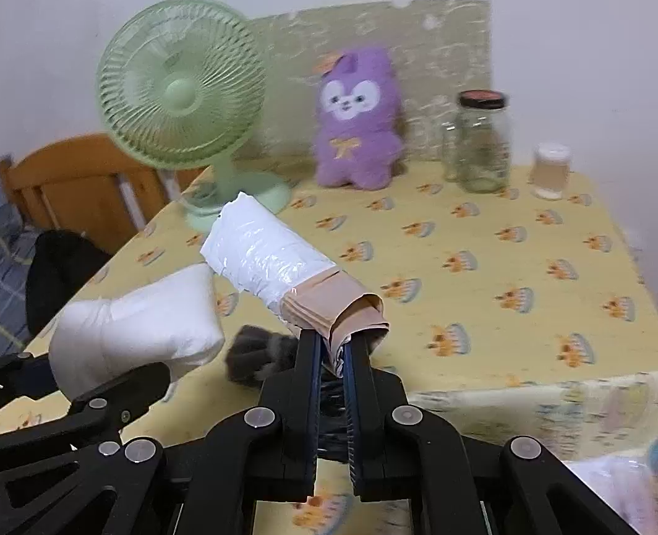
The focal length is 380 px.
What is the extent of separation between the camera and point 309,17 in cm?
52.4

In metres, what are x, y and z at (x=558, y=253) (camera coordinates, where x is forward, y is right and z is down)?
(0.380, 0.263, -0.012)

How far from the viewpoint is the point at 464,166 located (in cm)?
50.6

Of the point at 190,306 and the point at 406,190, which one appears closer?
the point at 190,306

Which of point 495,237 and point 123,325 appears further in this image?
point 495,237

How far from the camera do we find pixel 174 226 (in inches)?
21.99

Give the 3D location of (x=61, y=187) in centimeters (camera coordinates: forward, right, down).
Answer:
(90.7, -79.2, -22.4)

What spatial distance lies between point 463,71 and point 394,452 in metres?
0.596

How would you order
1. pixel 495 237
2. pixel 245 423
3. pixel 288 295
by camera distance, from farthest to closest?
pixel 495 237 > pixel 288 295 > pixel 245 423

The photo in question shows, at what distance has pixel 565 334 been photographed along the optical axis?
0.291m

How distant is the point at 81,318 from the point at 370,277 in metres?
0.298

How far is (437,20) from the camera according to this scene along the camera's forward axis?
1.565 feet

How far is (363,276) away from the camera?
1.322 feet

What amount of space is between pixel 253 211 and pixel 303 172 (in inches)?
20.16

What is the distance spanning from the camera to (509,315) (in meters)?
0.326

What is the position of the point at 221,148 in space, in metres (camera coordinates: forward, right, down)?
(0.450, -0.135, -0.149)

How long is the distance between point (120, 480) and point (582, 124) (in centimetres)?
69.4

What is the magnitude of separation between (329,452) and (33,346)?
39.3 cm

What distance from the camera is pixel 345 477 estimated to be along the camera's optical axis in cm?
23.2

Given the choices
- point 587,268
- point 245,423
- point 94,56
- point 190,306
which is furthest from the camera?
point 94,56

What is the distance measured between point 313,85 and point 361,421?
624mm

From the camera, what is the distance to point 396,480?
6.6 centimetres

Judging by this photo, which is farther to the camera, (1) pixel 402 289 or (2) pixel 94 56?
(2) pixel 94 56
